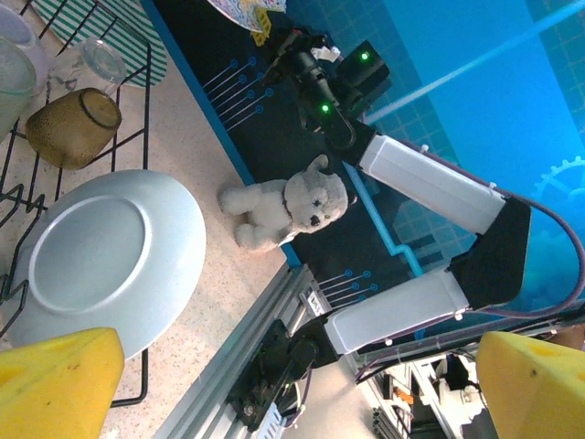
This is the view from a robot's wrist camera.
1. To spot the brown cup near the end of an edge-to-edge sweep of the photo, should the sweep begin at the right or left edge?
right
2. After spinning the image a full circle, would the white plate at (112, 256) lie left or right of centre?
left
